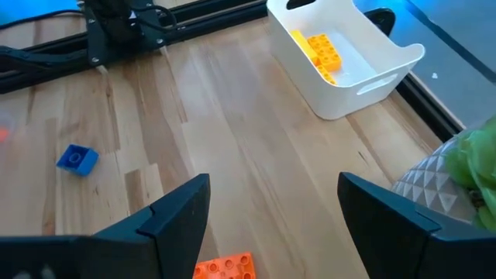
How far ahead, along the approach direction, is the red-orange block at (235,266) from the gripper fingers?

9.6 centimetres

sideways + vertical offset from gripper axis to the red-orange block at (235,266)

left: 2.8 centimetres, down: 15.4 centimetres

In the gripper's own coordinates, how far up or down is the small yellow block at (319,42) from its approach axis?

up: 6.1 centimetres

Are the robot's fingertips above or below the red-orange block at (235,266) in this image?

above

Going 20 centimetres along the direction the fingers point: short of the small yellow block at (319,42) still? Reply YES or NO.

YES

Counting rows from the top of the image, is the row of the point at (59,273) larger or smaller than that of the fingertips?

larger

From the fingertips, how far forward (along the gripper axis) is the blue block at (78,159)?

19.3 centimetres

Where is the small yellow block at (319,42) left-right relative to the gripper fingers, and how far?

right: 9.6 centimetres

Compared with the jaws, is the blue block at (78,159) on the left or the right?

left

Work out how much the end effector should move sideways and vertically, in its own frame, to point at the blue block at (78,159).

left: 23.3 centimetres, down: 7.9 centimetres

